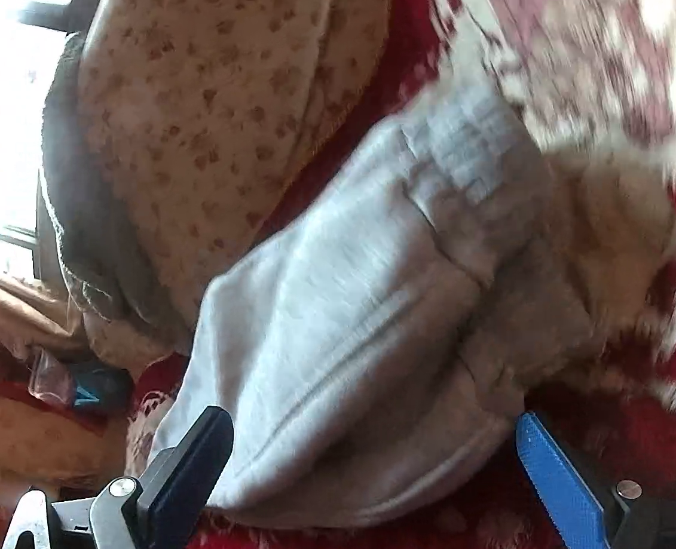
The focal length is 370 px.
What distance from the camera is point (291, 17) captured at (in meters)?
0.420

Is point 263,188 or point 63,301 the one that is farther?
point 63,301

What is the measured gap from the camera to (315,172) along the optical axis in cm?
47.8

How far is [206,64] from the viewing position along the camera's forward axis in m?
0.493

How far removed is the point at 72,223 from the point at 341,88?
672mm

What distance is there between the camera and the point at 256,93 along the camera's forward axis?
490 millimetres

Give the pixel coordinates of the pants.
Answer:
[380, 313]

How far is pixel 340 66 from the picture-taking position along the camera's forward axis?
0.430m

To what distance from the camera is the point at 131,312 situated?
2.714ft

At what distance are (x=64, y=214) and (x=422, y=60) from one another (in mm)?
794

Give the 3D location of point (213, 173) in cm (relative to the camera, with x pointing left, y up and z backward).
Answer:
(20.9, 17.0, -57.6)

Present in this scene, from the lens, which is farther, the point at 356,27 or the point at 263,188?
the point at 263,188

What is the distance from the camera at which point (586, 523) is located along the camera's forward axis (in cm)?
5.5

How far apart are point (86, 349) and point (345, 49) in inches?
52.10

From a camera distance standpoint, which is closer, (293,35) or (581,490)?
(581,490)

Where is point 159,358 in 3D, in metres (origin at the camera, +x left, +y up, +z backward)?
(0.498, -0.221, -0.916)

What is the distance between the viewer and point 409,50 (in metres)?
0.344

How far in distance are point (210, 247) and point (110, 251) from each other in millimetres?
284
